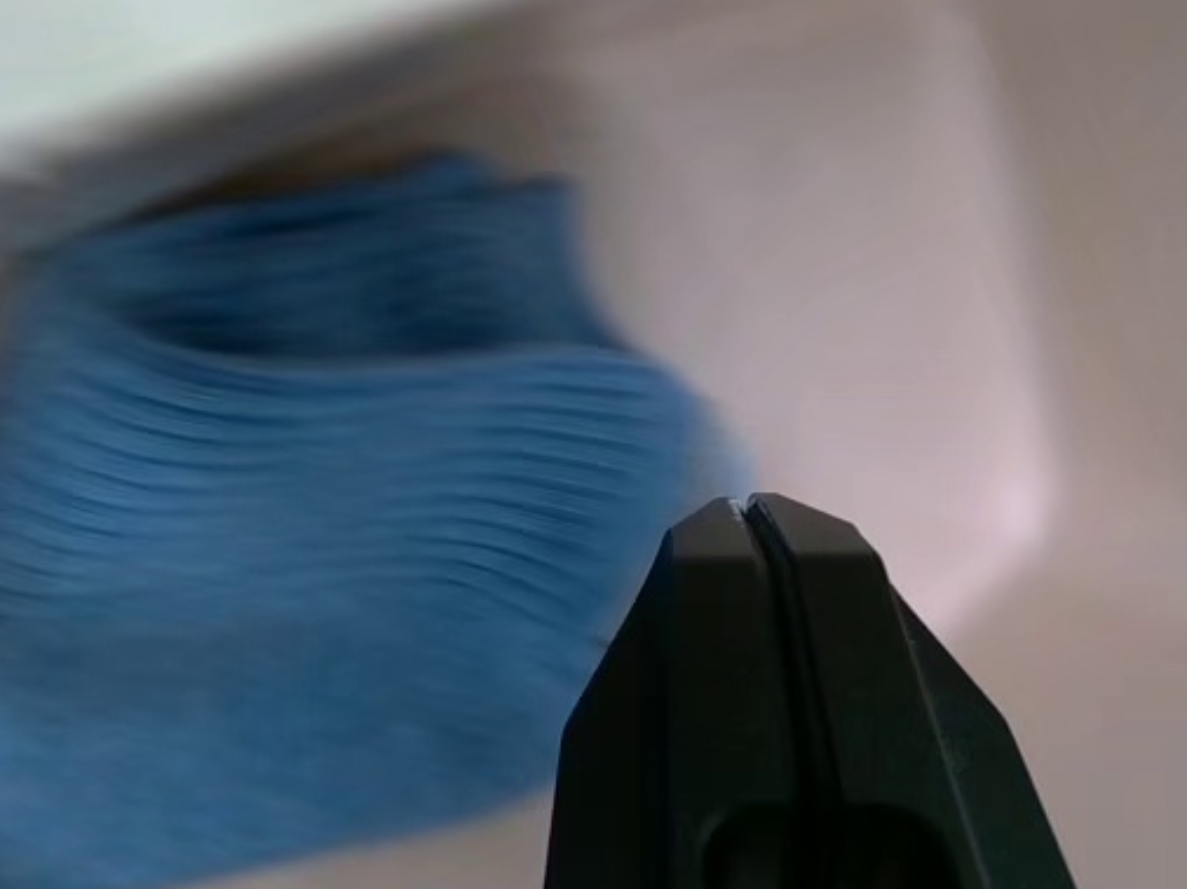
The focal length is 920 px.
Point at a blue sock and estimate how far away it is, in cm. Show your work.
Position in the image: (275, 578)
Edge pixels: (234, 204), (376, 838)
Apparent size = sqrt((376 - 234)^2 + (838 - 204)^2) = 650 px
Actual size: about 9.3 cm
Depth = focal length * actual size / apparent size = 920 * 9.3 / 650 = 13.2 cm
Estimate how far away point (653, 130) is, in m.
0.159
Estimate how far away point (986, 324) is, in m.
0.213
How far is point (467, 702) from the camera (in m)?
0.135
